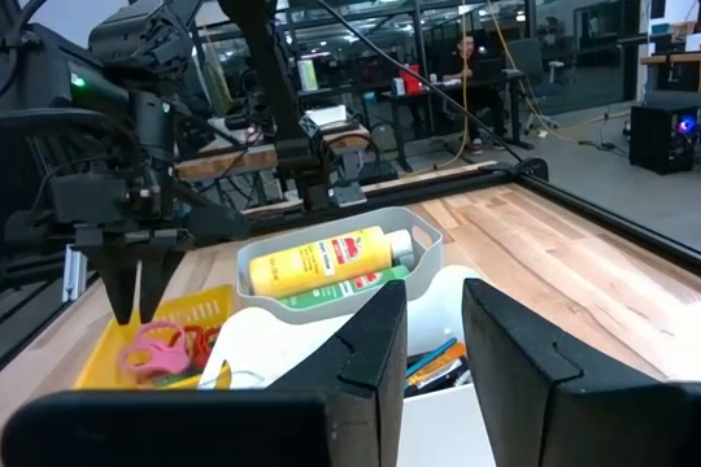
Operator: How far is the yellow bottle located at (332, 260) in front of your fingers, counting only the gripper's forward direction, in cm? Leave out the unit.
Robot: 27.7
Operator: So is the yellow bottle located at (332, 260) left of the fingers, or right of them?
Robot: left
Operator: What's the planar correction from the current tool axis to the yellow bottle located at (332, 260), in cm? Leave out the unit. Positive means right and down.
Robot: -7.7, 11.1
